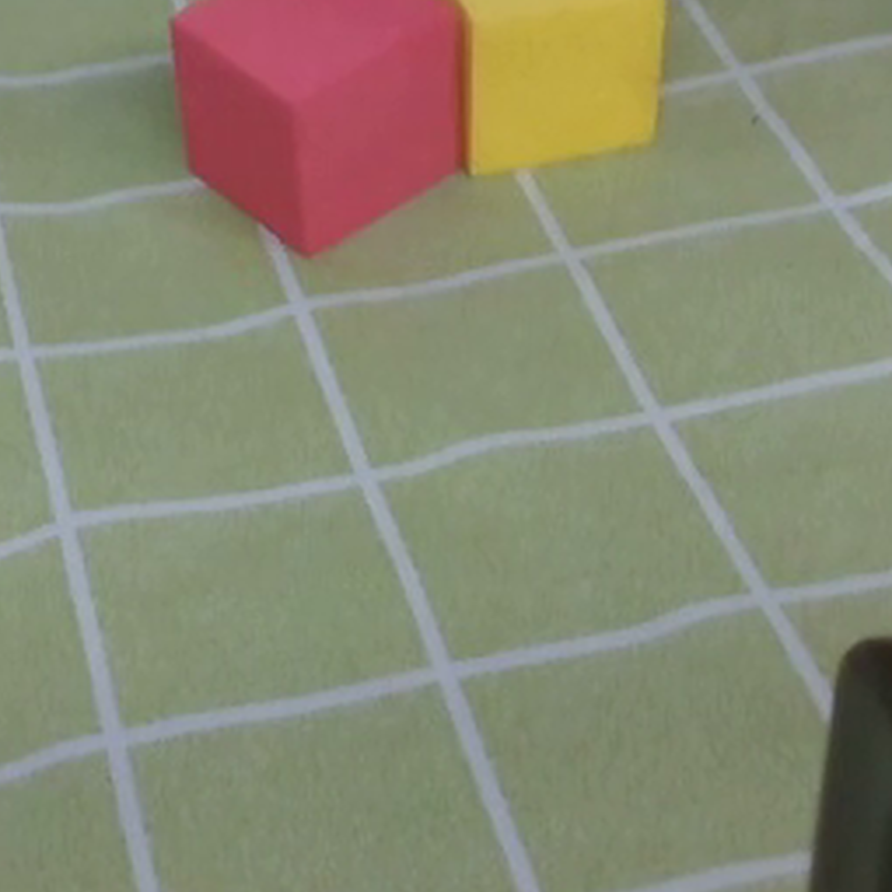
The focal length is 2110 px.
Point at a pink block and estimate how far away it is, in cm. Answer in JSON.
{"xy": [320, 71], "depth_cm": 37.2}
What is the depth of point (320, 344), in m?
0.373
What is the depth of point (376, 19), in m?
0.383
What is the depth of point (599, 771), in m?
0.301
